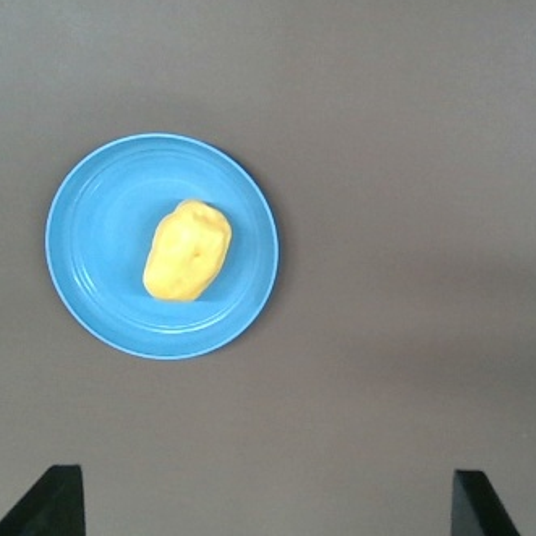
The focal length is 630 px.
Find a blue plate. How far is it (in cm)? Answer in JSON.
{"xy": [110, 203], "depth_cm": 54.4}
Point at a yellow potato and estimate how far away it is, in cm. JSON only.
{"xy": [193, 235], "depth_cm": 50.4}
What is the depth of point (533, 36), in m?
0.525
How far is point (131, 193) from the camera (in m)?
0.543
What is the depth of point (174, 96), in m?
0.530
